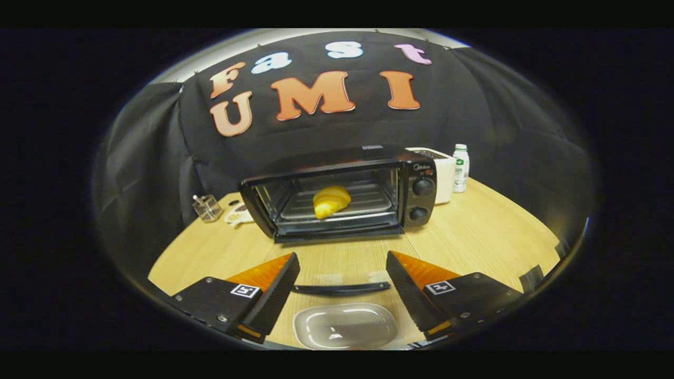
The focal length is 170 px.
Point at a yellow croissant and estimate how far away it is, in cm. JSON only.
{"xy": [330, 200], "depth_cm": 34.8}
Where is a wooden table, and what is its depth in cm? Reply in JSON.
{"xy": [474, 237], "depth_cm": 29.2}
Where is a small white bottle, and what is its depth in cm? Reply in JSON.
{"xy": [460, 168], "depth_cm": 44.5}
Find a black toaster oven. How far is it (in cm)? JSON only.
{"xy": [415, 184], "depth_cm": 28.6}
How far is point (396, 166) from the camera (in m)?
0.281
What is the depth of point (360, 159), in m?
0.310
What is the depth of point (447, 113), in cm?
65.8
